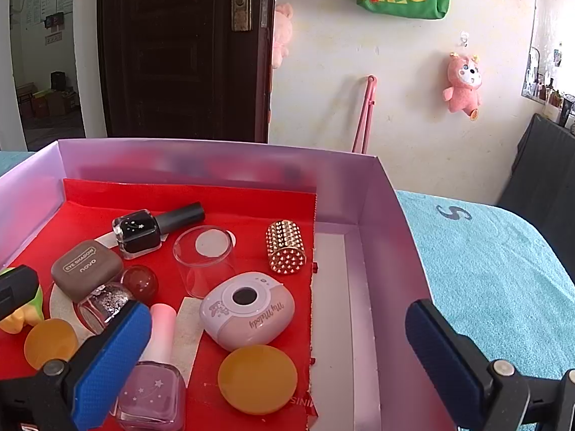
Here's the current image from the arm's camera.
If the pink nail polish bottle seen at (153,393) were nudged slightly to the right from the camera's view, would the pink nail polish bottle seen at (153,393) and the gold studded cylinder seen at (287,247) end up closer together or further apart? Closer together
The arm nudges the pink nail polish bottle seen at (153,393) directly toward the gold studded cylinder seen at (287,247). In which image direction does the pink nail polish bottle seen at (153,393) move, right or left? Right
